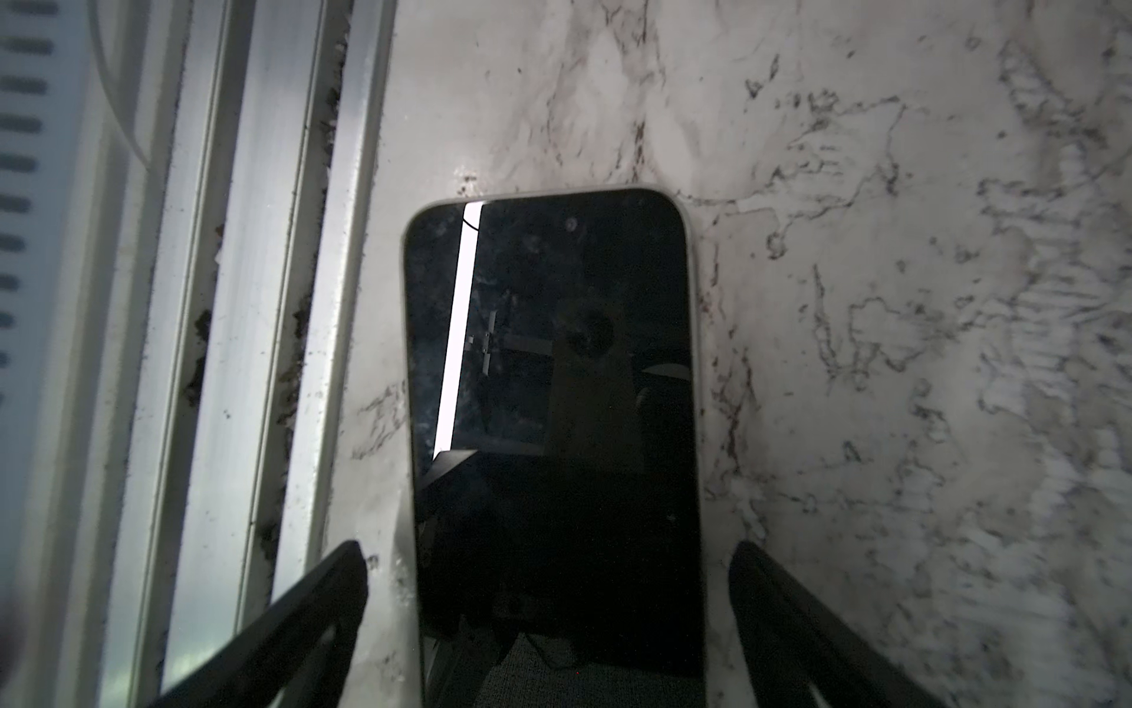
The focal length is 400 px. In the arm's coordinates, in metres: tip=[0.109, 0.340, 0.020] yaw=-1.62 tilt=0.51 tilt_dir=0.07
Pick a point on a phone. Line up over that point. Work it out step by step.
Phone: pixel (548, 286)
Spot straight below the gripper: (547, 550)
Offset right in the image ~ 0.000 m
Offset up in the image ~ 0.064 m
Image right, in the arm's axes = (cos(yaw), sin(yaw)) = (cos(-1.62), sin(-1.62)) = (-0.049, -0.999)
Image up, in the arm's axes = (-sin(yaw), cos(yaw)) = (0.999, -0.049)
Move = offset right * image right + offset up * image up = 0.000 * (-0.049, -0.999) + 0.064 * (0.999, -0.049) = (0.064, -0.003) m
Target = tip + move = (0.109, 0.340) + (0.064, -0.003) = (0.173, 0.337) m
Distance to move = sqrt(0.064**2 + (-0.003)**2) = 0.064 m
Lined up before moving (within 0.02 m)? 0.064 >= 0.02, so no
